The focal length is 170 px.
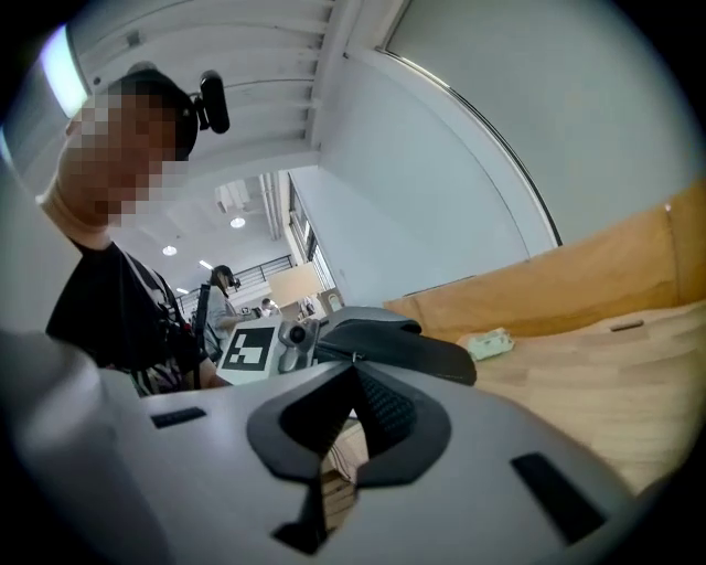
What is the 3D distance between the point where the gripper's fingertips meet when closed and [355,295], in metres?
1.906

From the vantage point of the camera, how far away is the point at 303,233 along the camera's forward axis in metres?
3.929

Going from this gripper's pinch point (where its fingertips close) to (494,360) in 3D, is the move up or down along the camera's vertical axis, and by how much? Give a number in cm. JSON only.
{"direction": "down", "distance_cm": 23.4}

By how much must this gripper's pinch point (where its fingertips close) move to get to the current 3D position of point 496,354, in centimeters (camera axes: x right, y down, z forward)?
(52.1, 22.1, 34.3)

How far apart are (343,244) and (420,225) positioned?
1064mm

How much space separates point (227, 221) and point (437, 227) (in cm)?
510.8

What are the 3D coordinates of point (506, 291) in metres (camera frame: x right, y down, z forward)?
(0.606, 0.054, 0.513)

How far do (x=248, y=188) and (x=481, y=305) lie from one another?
4.817 meters

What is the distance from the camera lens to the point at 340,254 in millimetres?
1989

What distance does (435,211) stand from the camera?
0.755 m

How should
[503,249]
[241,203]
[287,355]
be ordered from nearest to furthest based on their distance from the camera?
[287,355], [503,249], [241,203]

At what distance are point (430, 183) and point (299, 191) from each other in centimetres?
241.8

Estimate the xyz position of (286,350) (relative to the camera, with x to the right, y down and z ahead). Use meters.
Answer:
(-0.070, 0.076, 0.159)

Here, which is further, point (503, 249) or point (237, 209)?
point (237, 209)

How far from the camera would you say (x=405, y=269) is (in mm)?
1105

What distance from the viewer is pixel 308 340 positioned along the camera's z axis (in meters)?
0.167

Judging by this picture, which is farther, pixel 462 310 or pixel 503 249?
pixel 462 310

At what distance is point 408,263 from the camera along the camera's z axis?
1059 mm

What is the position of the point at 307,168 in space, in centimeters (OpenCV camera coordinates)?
(-60.4, -145.2, 191.6)

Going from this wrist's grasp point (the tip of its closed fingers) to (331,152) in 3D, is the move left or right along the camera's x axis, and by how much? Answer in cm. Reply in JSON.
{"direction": "left", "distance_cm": 19.2}

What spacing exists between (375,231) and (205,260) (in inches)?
188.45

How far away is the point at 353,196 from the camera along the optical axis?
52.20 inches

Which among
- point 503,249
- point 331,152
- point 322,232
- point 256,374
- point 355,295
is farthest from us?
point 322,232

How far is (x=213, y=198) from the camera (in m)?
3.078

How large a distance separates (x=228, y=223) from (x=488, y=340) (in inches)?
214.48

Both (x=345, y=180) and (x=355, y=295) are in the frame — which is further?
(x=355, y=295)

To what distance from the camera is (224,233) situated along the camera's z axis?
3803 millimetres
